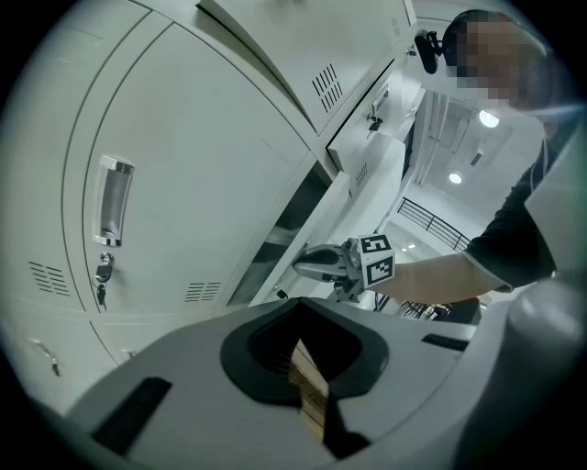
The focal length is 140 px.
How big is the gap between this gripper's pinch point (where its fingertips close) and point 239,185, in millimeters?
167

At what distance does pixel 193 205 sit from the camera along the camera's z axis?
15.8 cm

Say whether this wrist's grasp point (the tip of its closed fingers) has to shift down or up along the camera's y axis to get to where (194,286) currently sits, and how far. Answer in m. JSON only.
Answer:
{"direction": "down", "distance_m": 0.053}

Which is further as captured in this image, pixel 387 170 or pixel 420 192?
pixel 420 192

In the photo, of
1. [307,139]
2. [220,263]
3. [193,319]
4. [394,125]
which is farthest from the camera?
[394,125]

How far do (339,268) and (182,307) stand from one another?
1.117 ft

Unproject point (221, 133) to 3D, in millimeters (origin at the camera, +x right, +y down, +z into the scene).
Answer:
(-85, -117, 133)

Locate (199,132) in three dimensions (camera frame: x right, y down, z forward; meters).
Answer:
(-0.104, -0.111, 0.117)

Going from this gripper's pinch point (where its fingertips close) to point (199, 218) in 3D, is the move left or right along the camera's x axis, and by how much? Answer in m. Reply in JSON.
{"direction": "left", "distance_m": 0.141}

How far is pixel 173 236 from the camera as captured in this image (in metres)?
0.159

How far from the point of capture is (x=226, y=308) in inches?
13.23

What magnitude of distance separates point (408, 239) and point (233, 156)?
7.365 meters

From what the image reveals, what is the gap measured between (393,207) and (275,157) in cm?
624.7

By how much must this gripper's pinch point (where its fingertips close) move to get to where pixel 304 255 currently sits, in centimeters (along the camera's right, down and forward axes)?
(1.5, -0.5, 17.5)

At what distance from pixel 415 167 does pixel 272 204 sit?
6725 millimetres

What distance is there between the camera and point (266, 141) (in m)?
0.174

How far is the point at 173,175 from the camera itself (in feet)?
0.406

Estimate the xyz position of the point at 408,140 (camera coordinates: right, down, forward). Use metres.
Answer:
(3.741, -2.983, 3.253)

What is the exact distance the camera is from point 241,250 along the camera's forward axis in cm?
26.0

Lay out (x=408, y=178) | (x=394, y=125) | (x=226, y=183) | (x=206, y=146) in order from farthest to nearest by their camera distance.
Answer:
(x=408, y=178) → (x=394, y=125) → (x=226, y=183) → (x=206, y=146)

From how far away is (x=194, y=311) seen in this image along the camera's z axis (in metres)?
0.260

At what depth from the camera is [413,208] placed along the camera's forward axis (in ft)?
16.359

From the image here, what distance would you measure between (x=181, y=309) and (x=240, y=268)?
0.548 feet

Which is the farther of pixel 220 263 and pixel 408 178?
pixel 408 178

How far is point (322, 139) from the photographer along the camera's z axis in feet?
0.763

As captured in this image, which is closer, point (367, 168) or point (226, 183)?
point (226, 183)

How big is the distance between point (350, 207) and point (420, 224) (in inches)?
265.10
